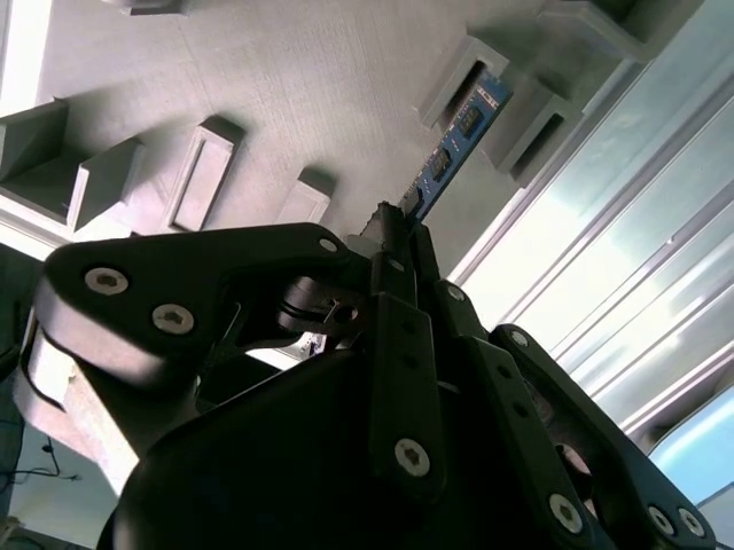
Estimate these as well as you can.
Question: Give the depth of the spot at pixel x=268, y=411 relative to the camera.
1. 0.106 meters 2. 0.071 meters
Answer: 2

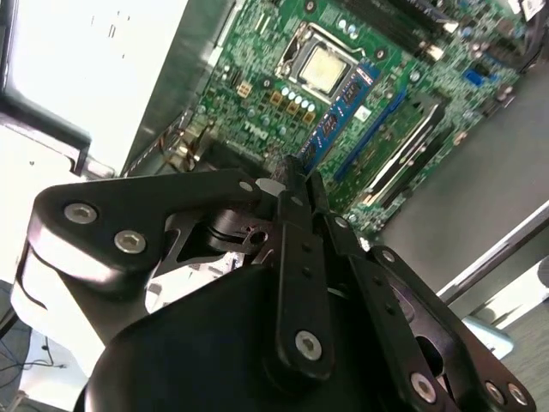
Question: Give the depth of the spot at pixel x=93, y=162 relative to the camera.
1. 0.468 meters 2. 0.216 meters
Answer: 2

